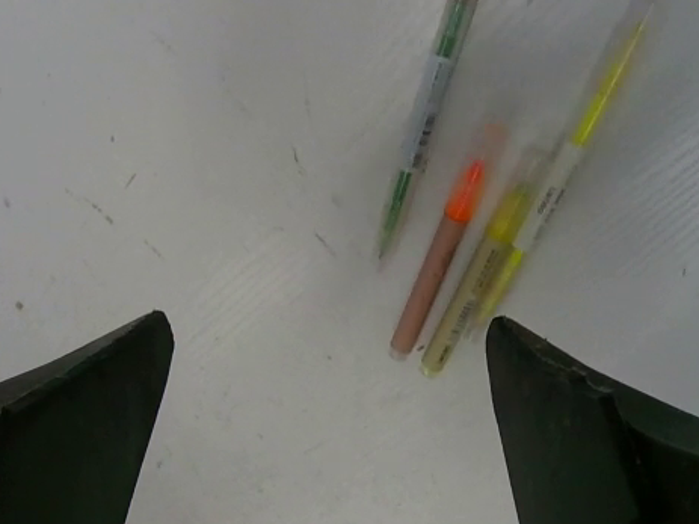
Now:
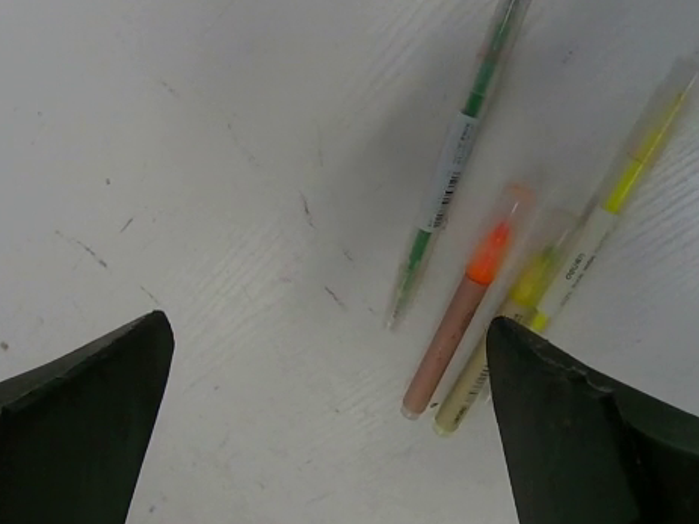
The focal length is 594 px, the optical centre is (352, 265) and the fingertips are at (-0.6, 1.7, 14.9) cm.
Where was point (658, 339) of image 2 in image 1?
[630, 271]
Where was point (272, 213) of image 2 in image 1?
[265, 163]
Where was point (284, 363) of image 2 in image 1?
[279, 311]
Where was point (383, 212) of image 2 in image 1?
[367, 155]
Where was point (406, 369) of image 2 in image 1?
[393, 311]
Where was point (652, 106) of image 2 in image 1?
[613, 39]
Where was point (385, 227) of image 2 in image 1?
[369, 170]
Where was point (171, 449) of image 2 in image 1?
[175, 403]
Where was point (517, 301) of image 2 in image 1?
[493, 237]
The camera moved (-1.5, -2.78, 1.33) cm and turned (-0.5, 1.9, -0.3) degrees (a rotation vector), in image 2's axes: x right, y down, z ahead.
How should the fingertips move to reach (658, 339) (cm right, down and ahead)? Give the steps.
In image 1: (630, 271)
Lens distortion: small
Without the rotation = (630, 271) rotated by (0.5, -1.9, 0.3) degrees = (606, 267)
Parallax in y = 267 - 339 = -72 px
Pixels from centre = 267 - 265 = 2 px
Depth = (focal length * move down - pixels from centre * move ahead) / parallax = (594 * (-2.78) - 2 * 1.33) / (-72) = (-1651.32 - 2.66) / (-72) = -1653.98 / (-72) = 23.0 cm
Right of the camera ~ 12.1 cm
Down from the camera ~ 2.9 cm
Offset = (right, down, depth) - fingertips = (12.1, 2.9, 23.0) - (-0.6, 1.7, 14.9) = (12.7, 1.2, 8.1) cm
Would the fingertips close on that exact spot? no
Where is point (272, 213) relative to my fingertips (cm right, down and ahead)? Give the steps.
In image 1: (265, 163)
Lens distortion: small
Without the rotation = (265, 163) rotated by (0.5, -1.9, 0.3) degrees = (245, 157)
Parallax in y = 157 - 213 = -56 px
Pixels from centre = 157 - 265 = -108 px
Depth = (focal length * move down - pixels from centre * move ahead) / parallax = (594 * (-2.78) - (-108) * 1.33) / (-56) = (-1651.32 - (-143.64)) / (-56) = -1507.68 / (-56) = 26.9 cm
Right of the camera = (x - centre x) * depth / focal length = (272 - 352) * 26.9 / 594 = -3.6 cm
Down from the camera = (y - centre y) * depth / focal length = (213 - 265) * 26.9 / 594 = -2.4 cm
Offset = (right, down, depth) - fingertips = (-3.6, -2.4, 26.9) - (-0.6, 1.7, 14.9) = (-3.0, -4.1, 12.0) cm
Would the fingertips close on that exact spot? no
